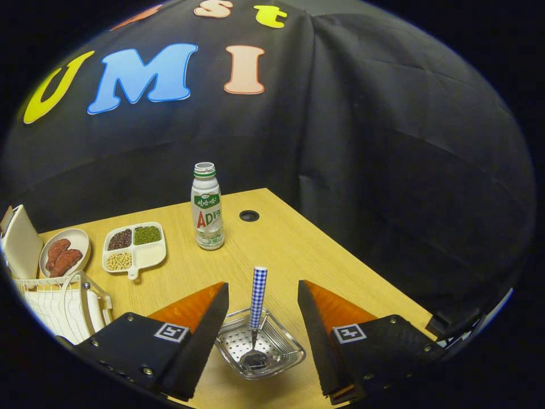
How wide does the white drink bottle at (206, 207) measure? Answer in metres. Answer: I'd put it at 0.054 m.
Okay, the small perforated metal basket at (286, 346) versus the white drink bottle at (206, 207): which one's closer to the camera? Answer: the small perforated metal basket
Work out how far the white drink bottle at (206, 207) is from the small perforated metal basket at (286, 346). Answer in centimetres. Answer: I'd say 28.2 cm.
